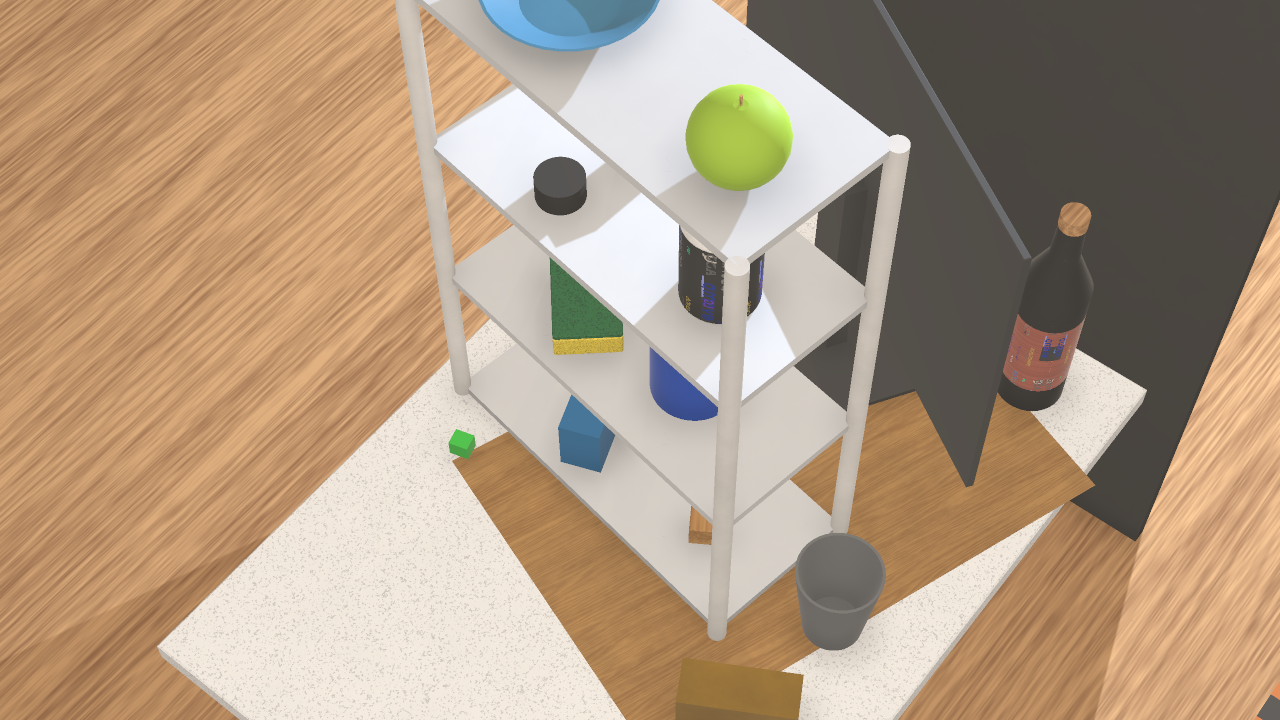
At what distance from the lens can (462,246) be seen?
3102 millimetres

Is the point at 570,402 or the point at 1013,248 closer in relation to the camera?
the point at 1013,248

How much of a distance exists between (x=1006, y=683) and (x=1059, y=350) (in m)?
0.738

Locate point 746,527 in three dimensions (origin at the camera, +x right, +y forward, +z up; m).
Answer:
(0.112, 2.097, -0.177)

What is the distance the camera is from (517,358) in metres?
2.220

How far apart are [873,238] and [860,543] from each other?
0.408 meters

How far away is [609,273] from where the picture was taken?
69.84 inches

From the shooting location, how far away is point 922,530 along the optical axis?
2.105 m

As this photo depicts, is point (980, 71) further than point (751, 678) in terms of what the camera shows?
Yes

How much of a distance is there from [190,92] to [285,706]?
5.118 feet

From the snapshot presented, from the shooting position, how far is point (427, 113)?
5.963 ft

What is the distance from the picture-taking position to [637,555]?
2090 millimetres

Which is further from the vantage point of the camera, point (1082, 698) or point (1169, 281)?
point (1082, 698)

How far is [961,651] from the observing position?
106.54 inches

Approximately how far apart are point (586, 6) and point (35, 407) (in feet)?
5.152

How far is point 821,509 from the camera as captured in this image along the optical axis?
2109 millimetres

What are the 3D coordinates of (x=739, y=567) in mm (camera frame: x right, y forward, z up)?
(104, 2071, -216)
